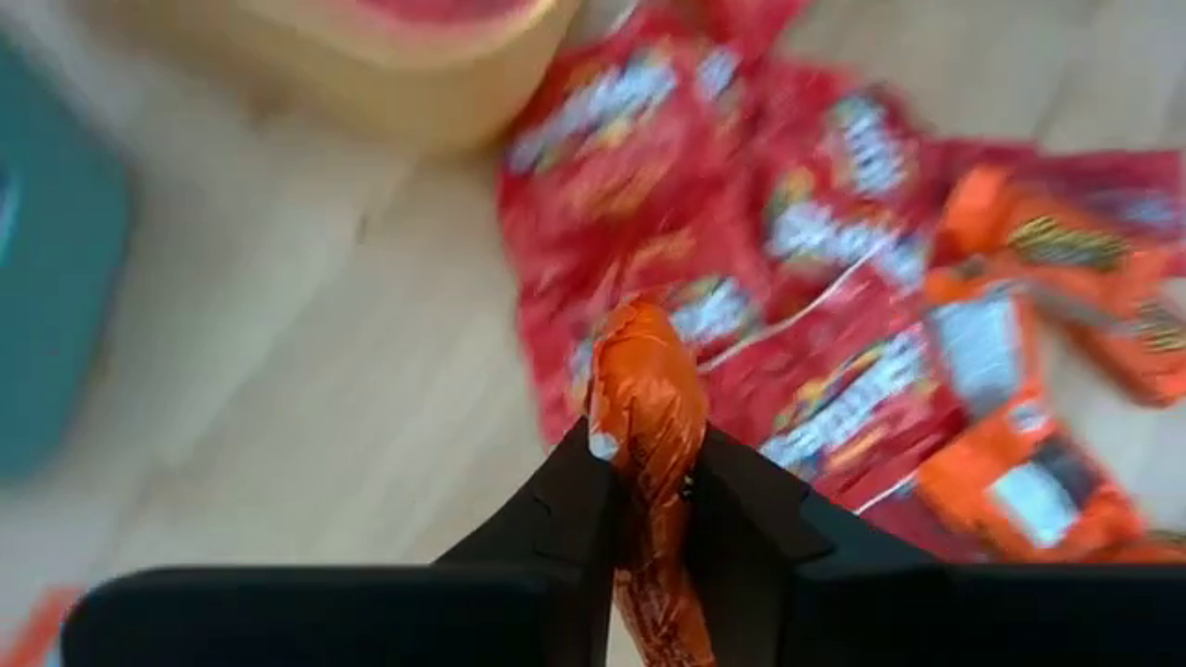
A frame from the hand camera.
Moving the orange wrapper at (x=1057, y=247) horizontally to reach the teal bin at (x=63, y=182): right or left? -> Left
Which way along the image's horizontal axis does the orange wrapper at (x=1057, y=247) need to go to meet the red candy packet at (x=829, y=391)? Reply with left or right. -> Left
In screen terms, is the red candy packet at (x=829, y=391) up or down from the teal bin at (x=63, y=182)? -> Down
